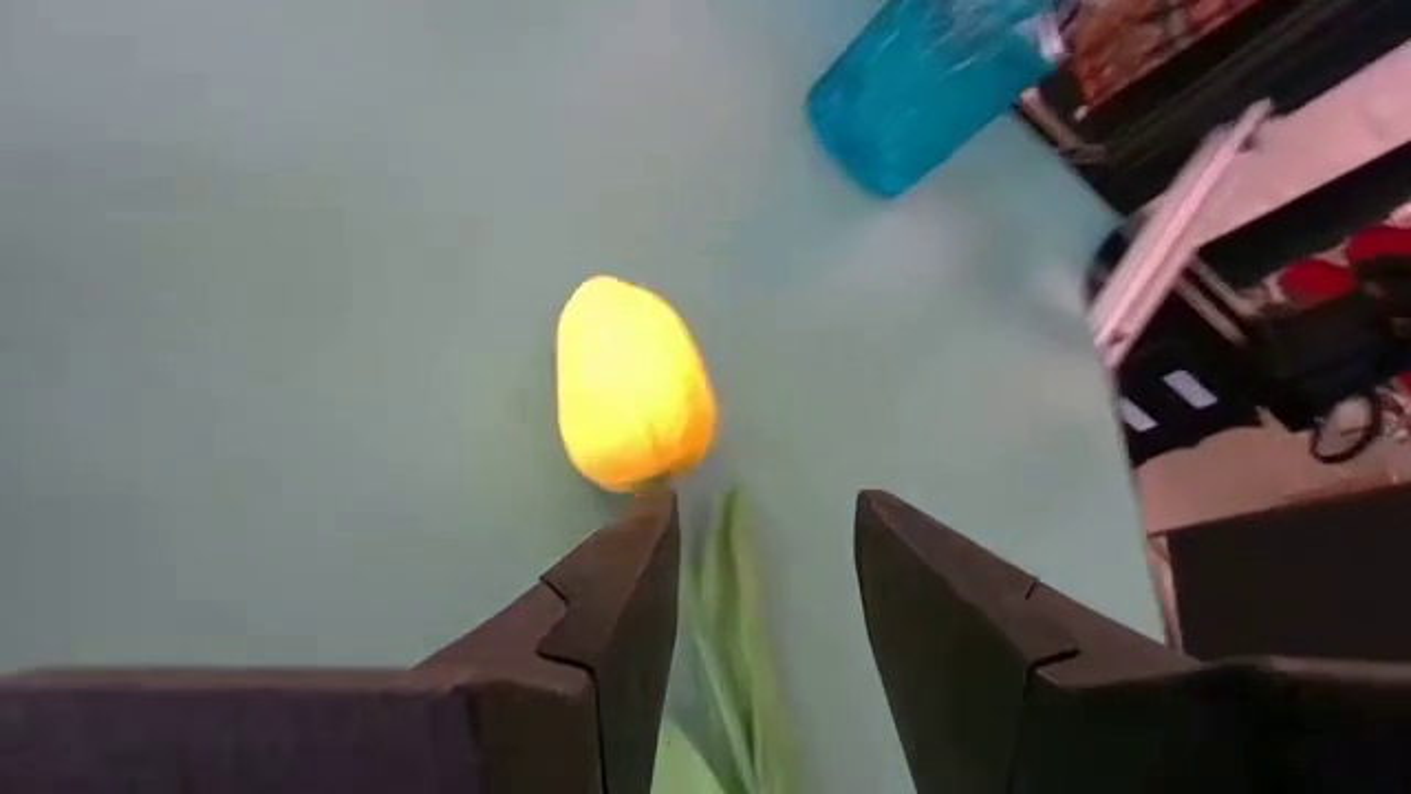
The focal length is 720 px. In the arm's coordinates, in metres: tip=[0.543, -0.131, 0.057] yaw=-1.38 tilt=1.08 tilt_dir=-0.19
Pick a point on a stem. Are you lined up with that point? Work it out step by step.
Stem: at (719, 640)
Spot straight below the gripper: (603, 626)
Error right in the image ≈ 0.028 m
Error up in the image ≈ 0.002 m
Image right, in the arm's axes = (cos(yaw), sin(yaw)) = (cos(-1.38), sin(-1.38)) = (0.190, -0.982)
Image up, in the arm's axes = (-sin(yaw), cos(yaw)) = (0.982, 0.190)
Move = error right · image right + error up · image up = 0.028 · (0.190, -0.982) + 0.002 · (0.982, 0.190) = (0.007, -0.027) m
Goal = tip + move = (0.543, -0.131) + (0.007, -0.027) = (0.550, -0.158) m
Length of the move = √(0.007² + (-0.027)²) = 0.028 m
Lined up (within 0.02 m)? 0.028 ≥ 0.02, so no
